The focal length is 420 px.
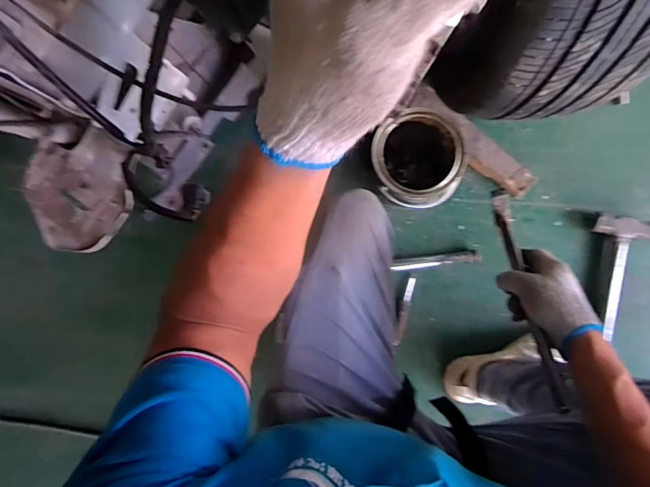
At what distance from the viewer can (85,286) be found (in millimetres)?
970

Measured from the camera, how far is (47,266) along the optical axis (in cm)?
90.7

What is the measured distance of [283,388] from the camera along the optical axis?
55.6 cm

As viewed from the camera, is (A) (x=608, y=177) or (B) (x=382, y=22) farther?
(A) (x=608, y=177)

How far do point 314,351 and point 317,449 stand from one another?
8.68 inches

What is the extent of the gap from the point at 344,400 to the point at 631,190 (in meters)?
0.787

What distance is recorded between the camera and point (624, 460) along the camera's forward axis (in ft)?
1.324

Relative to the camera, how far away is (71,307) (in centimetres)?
96.0

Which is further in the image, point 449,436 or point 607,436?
point 449,436

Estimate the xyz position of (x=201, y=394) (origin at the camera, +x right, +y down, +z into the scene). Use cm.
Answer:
(-7.9, 9.6, 26.5)

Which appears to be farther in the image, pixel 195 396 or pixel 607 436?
pixel 607 436

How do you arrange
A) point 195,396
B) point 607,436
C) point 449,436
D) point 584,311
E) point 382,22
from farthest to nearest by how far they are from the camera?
point 449,436 → point 584,311 → point 607,436 → point 195,396 → point 382,22

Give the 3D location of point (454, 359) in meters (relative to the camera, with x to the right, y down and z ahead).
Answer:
(0.267, 0.240, 0.858)

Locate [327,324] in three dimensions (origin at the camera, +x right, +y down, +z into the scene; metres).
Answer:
(0.004, 0.107, 0.554)

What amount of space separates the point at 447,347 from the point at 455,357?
0.027m

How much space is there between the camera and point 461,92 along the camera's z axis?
63.2 cm

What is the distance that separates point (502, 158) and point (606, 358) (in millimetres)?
503

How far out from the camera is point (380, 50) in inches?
5.31

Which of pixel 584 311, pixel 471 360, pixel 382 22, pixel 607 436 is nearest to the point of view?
pixel 382 22

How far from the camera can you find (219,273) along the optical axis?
0.943ft

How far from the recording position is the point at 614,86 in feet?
1.673

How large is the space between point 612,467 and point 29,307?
3.499ft
